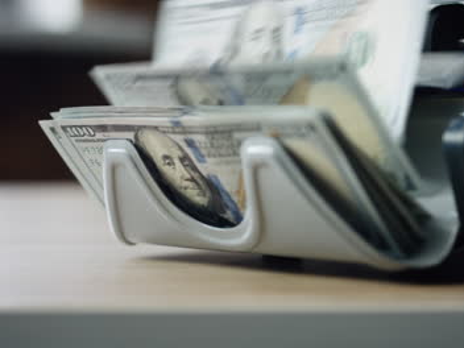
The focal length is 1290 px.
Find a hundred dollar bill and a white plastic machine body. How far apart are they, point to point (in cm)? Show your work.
Hundred dollar bill: at (218, 160), depth: about 56.0 cm
White plastic machine body: at (265, 214), depth: about 54.8 cm
Gap in the image plane: about 3.1 cm
Depth gap = 56.0 - 54.8 = 1.2 cm
Straight-line distance = sqrt(gap in the image plane^2 + depth gap^2) = sqrt(3.1^2 + 1.2^2) = 3.3 cm
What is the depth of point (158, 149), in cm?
57.7
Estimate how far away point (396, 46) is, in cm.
55.8
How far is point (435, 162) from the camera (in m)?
0.57
